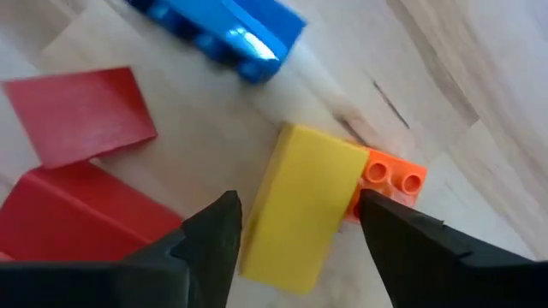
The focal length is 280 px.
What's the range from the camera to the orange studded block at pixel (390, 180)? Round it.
11 centimeters.
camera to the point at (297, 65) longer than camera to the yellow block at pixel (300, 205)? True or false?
True.
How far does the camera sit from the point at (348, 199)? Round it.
10 centimeters.
